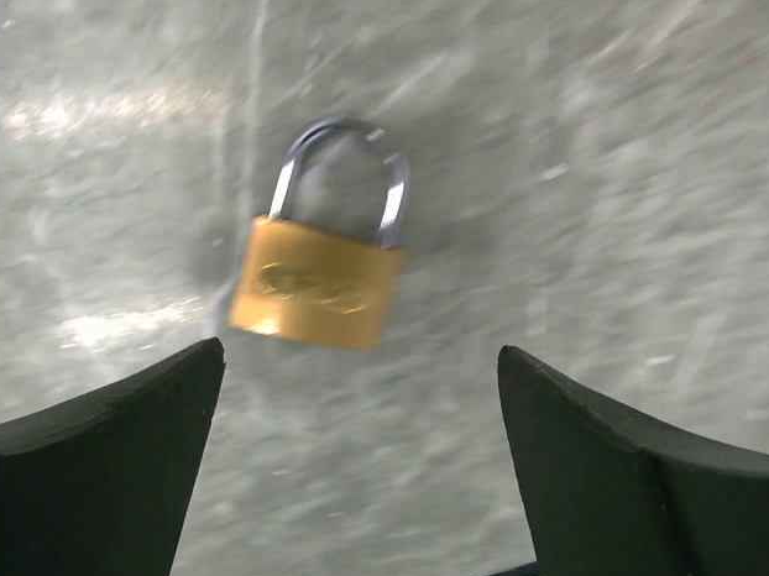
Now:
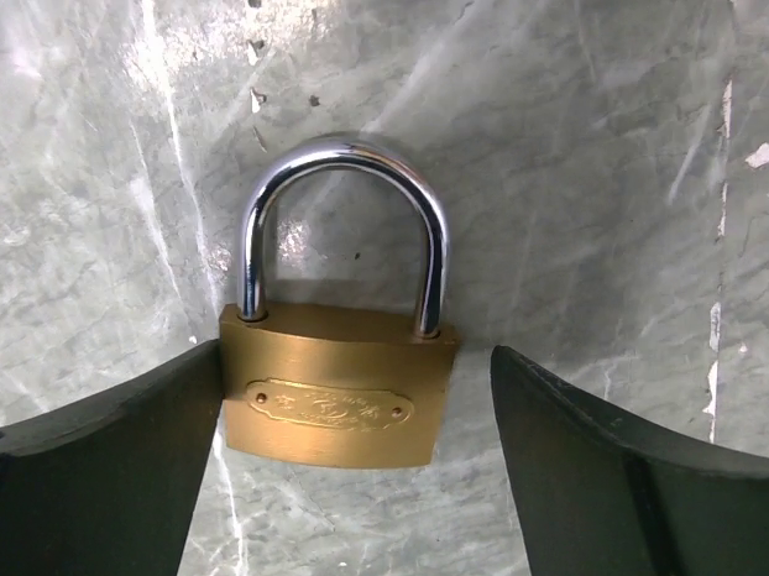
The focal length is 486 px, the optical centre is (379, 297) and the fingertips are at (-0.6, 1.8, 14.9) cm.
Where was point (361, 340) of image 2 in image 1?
[345, 240]
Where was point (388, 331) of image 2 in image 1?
[359, 242]
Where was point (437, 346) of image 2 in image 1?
[391, 253]
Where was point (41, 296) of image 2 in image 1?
[110, 191]
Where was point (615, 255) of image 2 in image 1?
[484, 218]
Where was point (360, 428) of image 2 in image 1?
[332, 309]
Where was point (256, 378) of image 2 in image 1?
[270, 262]
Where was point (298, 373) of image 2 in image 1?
[300, 260]
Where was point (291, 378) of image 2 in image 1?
[294, 264]
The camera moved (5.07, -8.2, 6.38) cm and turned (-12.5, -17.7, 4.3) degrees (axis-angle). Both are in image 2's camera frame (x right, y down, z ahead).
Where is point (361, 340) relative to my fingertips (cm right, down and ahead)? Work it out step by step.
In image 1: (345, 240)
Lens distortion: small
Without the rotation = (345, 240) rotated by (12.5, 17.7, -4.3) degrees = (491, 121)
Disparity in y = 121 - 340 = -219 px
Pixels from centre = 121 - 297 = -176 px
Depth = (focal length * move down - pixels from centre * move ahead) / disparity = (486 * (-8.2) - (-176) * 6.38) / (-219) = (-3985.2 - (-1122.88)) / (-219) = -2862.32 / (-219) = 13.1 cm
Right of the camera = (x - centre x) * depth / focal length = (361 - 379) * 13.1 / 486 = -0.5 cm
Down from the camera = (y - centre y) * depth / focal length = (340 - 297) * 13.1 / 486 = 1.2 cm
Offset = (right, down, depth) - fingertips = (-0.5, 1.2, 13.1) - (-0.6, 1.8, 14.9) = (0.1, -0.6, -1.8) cm
If I closed now, would that point be between the fingertips? maybe
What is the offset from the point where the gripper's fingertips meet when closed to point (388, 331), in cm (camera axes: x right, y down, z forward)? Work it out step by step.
In image 1: (359, 242)
Lens distortion: small
Without the rotation = (359, 242) rotated by (12.5, 17.7, -4.3) degrees = (507, 121)
Disparity in y = 121 - 331 = -210 px
Pixels from centre = 121 - 297 = -176 px
Depth = (focal length * move down - pixels from centre * move ahead) / disparity = (486 * (-8.2) - (-176) * 6.38) / (-210) = (-3985.2 - (-1122.88)) / (-210) = -2862.32 / (-210) = 13.6 cm
Right of the camera = (x - centre x) * depth / focal length = (388 - 379) * 13.6 / 486 = 0.3 cm
Down from the camera = (y - centre y) * depth / focal length = (331 - 297) * 13.6 / 486 = 1.0 cm
Offset = (right, down, depth) - fingertips = (0.3, 1.0, 13.6) - (-0.6, 1.8, 14.9) = (0.9, -0.8, -1.3) cm
If I closed now, would that point be between the fingertips? maybe
